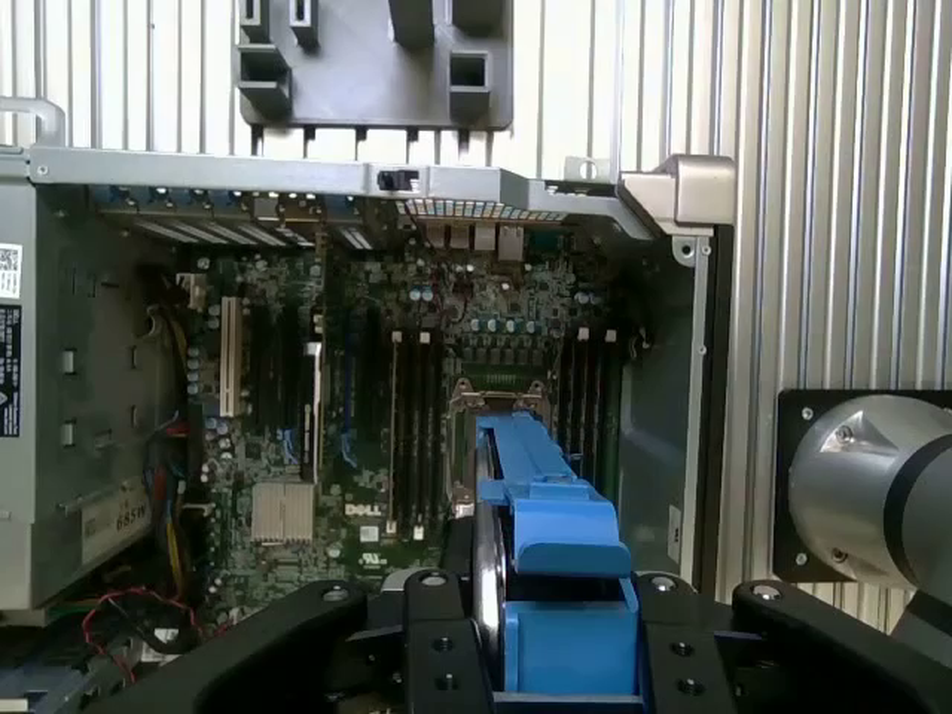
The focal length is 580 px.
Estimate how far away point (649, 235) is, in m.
0.305
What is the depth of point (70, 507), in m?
0.306
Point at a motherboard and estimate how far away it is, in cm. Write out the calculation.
Location: (348, 356)
Opposite edges: (191, 437), (617, 392)
Apparent size = √((617 - 191)² + (437 - 392)²) = 428 px
Actual size ≈ 31.9 cm
Distance = focal length × actual size / apparent size = 580 × 31.9 / 428 = 43.2 cm
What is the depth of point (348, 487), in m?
0.438
